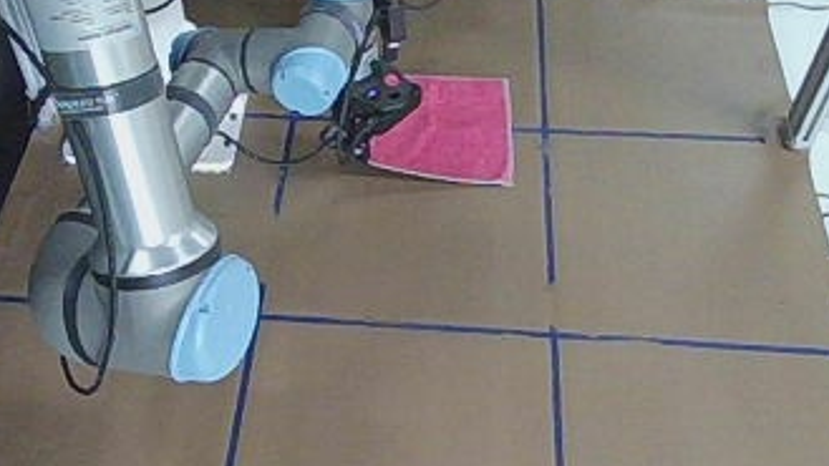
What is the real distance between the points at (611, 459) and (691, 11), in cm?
92.6
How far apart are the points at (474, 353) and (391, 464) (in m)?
0.196
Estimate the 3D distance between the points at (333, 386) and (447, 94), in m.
0.585
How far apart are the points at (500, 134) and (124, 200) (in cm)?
82.6
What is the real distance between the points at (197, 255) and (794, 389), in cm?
80.0
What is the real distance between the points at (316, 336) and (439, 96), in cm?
50.7
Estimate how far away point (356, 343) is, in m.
1.224
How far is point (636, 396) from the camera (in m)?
1.179
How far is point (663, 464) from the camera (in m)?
1.124
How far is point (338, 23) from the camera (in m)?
1.073
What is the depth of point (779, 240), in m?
1.332
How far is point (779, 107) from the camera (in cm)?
148.4
